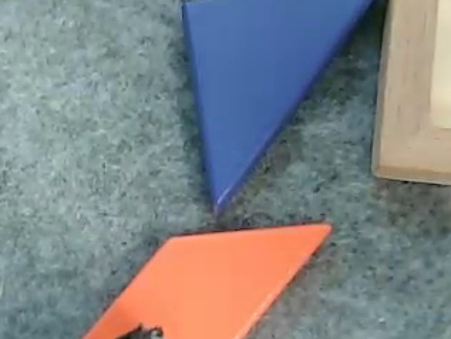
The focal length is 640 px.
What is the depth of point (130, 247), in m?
0.144
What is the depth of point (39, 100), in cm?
15.2
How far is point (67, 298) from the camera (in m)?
0.144
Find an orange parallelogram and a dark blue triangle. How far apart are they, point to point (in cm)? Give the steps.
Orange parallelogram: at (219, 285), depth: about 13.2 cm
Dark blue triangle: at (268, 51), depth: about 13.9 cm
Offset in the image plane: about 5.1 cm
Depth offset = 13.9 - 13.2 = 0.7 cm
Total distance = sqrt(offset in the image plane^2 + depth offset^2) = sqrt(5.1^2 + 0.7^2) = 5.1 cm
